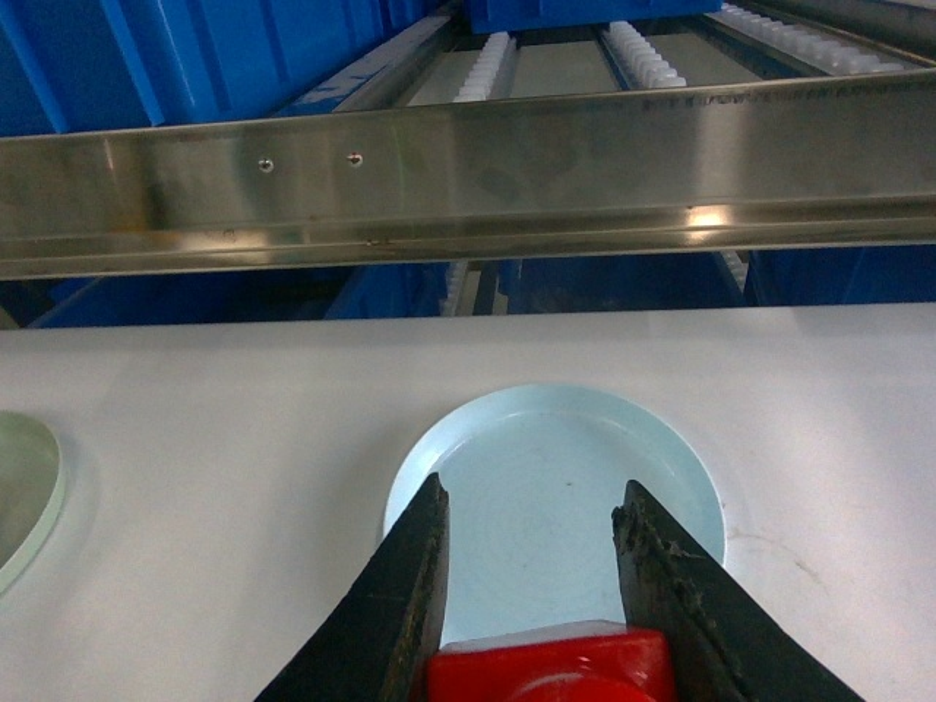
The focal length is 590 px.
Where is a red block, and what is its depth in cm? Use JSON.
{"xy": [549, 666], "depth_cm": 6.9}
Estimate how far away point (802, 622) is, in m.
0.289
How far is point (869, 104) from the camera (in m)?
0.312
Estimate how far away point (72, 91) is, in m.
0.356
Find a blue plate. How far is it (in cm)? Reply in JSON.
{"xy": [563, 468], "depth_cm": 36.4}
